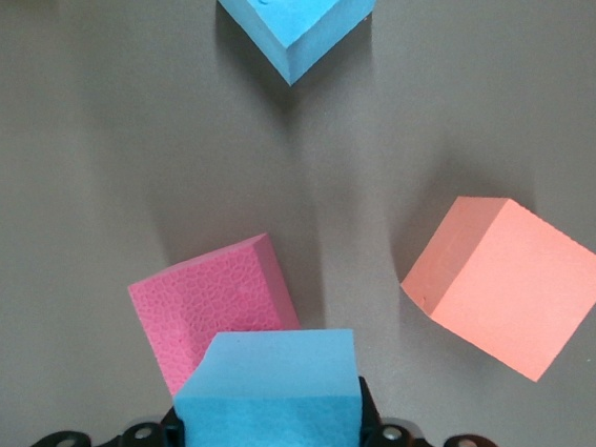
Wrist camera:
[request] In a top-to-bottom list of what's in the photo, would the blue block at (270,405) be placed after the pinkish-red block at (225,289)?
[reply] yes
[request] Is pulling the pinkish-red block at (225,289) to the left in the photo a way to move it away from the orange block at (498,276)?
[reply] yes
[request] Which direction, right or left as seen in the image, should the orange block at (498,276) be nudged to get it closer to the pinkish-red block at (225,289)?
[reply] left
